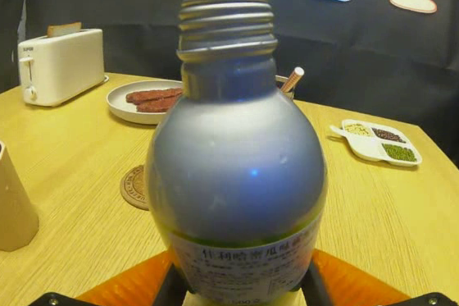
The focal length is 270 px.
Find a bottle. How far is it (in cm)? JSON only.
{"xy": [235, 168], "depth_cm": 7.1}
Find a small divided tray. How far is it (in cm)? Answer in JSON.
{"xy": [378, 143], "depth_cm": 45.0}
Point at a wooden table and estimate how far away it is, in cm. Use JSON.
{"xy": [413, 224], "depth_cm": 28.2}
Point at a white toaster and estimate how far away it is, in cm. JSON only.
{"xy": [60, 66], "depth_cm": 44.9}
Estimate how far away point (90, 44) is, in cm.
52.9
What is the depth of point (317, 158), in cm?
8.4
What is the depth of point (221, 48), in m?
0.069
